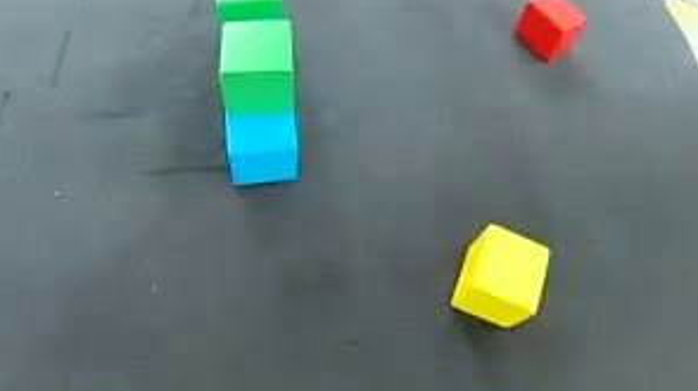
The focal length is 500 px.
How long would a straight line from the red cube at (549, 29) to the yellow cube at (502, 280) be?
0.170 m.
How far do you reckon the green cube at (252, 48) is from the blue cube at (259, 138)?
0.039 m.
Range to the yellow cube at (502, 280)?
0.192 m.
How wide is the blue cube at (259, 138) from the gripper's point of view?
0.030 m.
